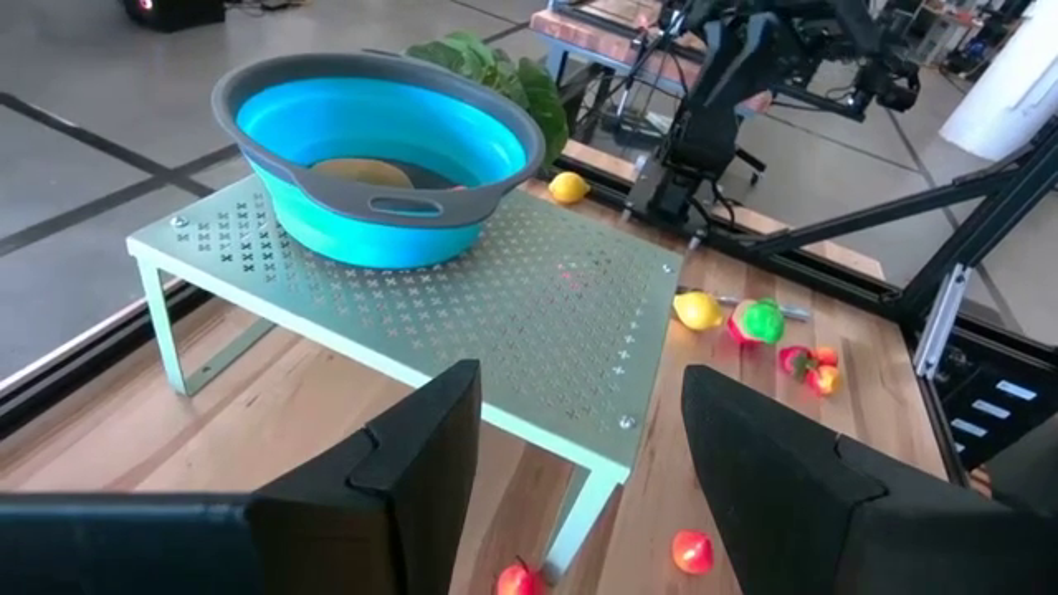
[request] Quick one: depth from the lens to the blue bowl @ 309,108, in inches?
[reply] Looks like 15.0 in.
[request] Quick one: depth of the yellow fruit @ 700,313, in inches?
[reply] Looks like 23.8 in.
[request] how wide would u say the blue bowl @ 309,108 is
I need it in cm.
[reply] About 16.5 cm, judging by the image.
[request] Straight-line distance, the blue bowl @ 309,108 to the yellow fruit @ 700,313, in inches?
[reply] Close to 17.4 in.
